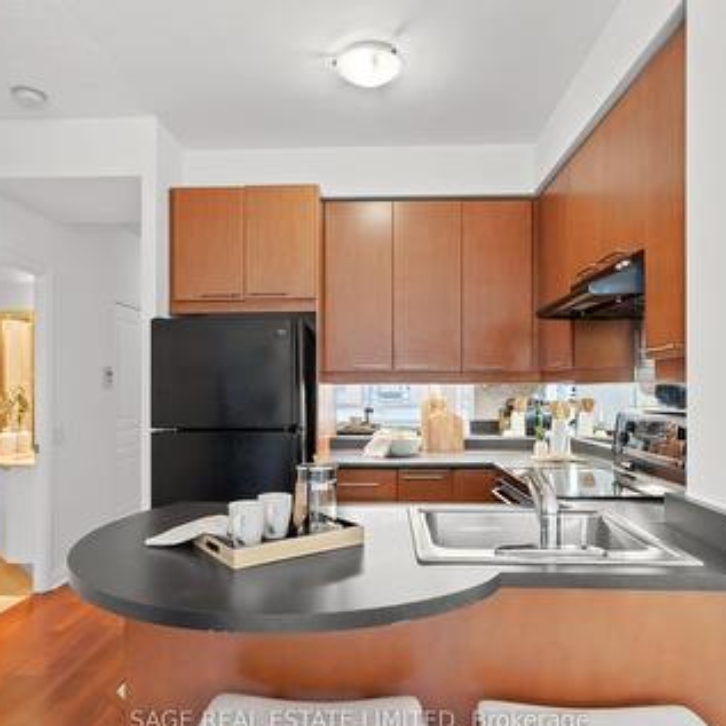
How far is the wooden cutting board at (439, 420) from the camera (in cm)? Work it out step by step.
Opposite edges: (438, 393), (438, 453)
True size ≈ 35.7 cm
Apparent size = 453 − 393 = 60 px
Focal length ≈ 630 px
Distance = focal length × true size / apparent size = 630 × 35.7 / 60 = 374.9 cm
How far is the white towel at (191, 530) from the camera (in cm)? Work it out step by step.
Opposite edges: (144, 540), (229, 525)
True size ≈ 19.8 cm
Apparent size = √((229 − 144)² + (540 − 525)²) = 86 px
Distance = focal length × true size / apparent size = 630 × 19.8 / 86 = 145.0 cm
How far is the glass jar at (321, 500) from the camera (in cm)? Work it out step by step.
Opposite edges: (322, 463), (321, 528)
True size ≈ 15.7 cm
Apparent size = √((322 − 321)² + (528 − 463)²) = 65 px
Distance = focal length × true size / apparent size = 630 × 15.7 / 65 = 152.2 cm
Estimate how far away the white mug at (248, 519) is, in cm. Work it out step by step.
Opposite edges: (246, 499), (246, 546)
True size ≈ 9.9 cm
Apparent size = 546 − 499 = 47 px
Distance = focal length × true size / apparent size = 630 × 9.9 / 47 = 132.7 cm
